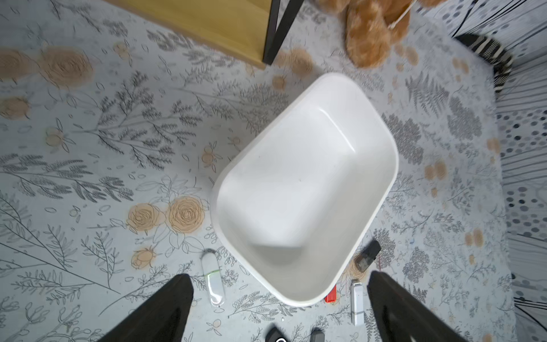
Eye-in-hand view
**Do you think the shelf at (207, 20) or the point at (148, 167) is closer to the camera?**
The point at (148, 167)

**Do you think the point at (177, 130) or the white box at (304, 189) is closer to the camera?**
The point at (177, 130)

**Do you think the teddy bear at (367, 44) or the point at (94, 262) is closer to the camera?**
The point at (94, 262)

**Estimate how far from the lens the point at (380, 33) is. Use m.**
0.307 m

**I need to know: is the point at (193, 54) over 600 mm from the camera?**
No

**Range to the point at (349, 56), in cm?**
34.2 cm

